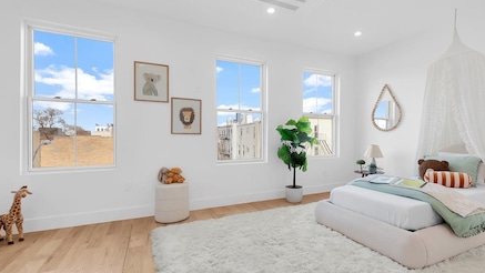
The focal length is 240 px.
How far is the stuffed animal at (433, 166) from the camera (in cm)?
304.2
